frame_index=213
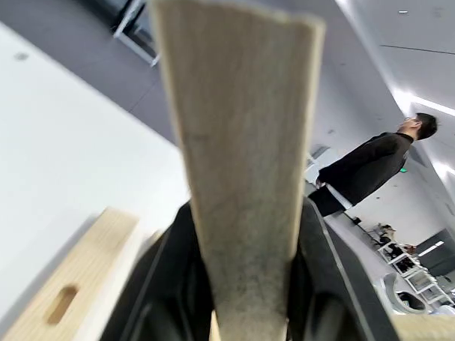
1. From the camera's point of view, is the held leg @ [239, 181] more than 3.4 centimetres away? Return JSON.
{"answer": true}
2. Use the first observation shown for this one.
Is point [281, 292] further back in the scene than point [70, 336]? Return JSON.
{"answer": false}
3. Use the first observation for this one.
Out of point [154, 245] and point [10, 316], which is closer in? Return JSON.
{"answer": "point [154, 245]"}
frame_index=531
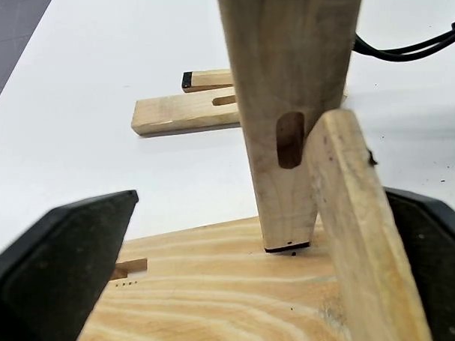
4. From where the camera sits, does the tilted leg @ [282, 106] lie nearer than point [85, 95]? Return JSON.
{"answer": true}
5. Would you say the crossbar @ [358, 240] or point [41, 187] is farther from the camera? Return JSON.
{"answer": "point [41, 187]"}
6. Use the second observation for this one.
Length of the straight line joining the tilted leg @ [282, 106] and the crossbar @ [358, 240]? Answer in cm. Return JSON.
{"answer_cm": 4.6}
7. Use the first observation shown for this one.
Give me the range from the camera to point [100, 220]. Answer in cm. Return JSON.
{"answer_cm": 26.0}
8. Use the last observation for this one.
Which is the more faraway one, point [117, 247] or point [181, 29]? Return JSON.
{"answer": "point [181, 29]"}
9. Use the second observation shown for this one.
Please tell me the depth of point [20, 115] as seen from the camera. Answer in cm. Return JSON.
{"answer_cm": 33.4}
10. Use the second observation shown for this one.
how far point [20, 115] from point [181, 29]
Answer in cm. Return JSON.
{"answer_cm": 26.3}
